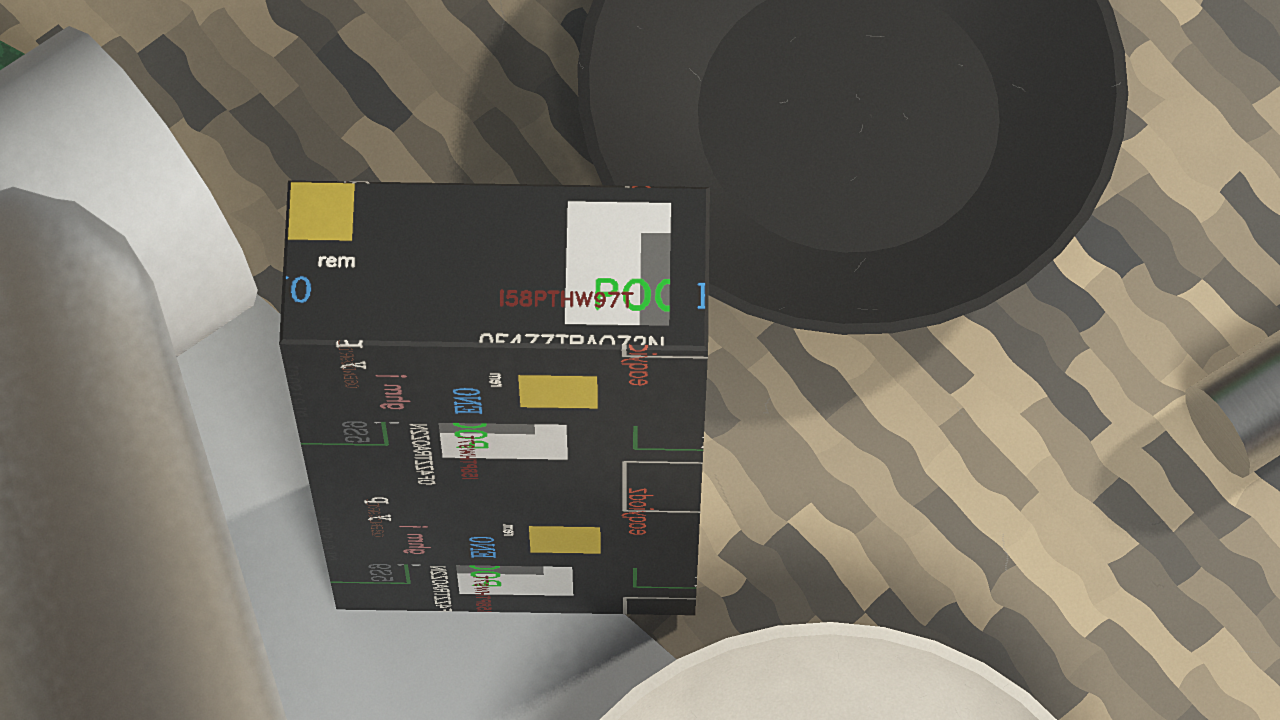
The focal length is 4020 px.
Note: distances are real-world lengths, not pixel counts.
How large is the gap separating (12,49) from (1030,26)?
0.26m

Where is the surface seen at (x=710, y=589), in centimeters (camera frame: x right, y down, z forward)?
(1.8, 5.7, 100.5)

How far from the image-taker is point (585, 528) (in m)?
0.94

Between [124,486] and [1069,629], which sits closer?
[124,486]

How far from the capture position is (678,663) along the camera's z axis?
0.94m

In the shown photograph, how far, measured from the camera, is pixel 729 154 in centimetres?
104.5

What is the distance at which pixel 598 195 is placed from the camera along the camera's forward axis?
33.35 inches

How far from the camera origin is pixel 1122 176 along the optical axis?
1047mm

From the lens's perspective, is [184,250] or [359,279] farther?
[359,279]

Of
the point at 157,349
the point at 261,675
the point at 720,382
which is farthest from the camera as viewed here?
the point at 720,382

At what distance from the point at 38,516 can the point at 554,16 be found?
473 millimetres

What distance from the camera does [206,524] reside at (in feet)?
2.04

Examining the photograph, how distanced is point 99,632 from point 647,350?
27.4 cm

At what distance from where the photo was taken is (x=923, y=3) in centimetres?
106.1

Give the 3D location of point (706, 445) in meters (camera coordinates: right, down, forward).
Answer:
(0.017, 0.022, 1.019)

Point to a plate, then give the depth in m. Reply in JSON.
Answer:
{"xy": [862, 143], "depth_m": 1.046}

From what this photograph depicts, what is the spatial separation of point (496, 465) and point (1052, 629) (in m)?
0.17

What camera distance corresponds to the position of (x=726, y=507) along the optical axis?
39.87 inches
